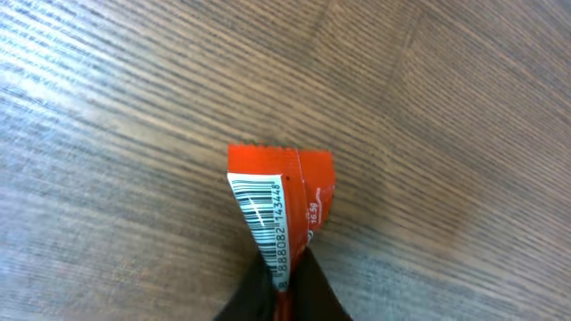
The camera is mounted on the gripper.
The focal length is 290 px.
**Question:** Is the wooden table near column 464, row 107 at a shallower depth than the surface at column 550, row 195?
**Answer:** Yes.

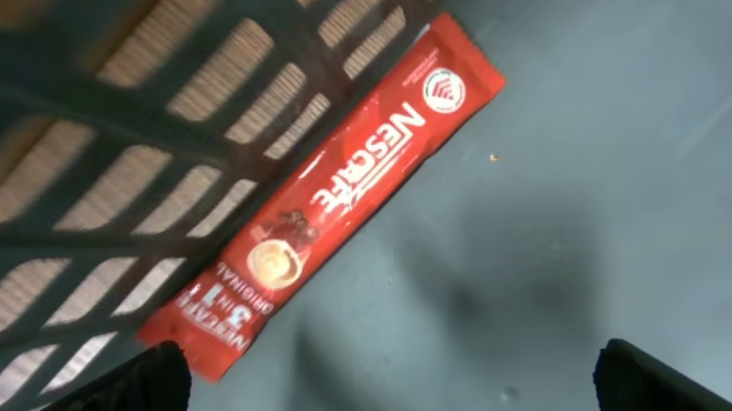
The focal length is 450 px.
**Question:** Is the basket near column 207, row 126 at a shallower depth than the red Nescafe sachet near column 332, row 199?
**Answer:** Yes.

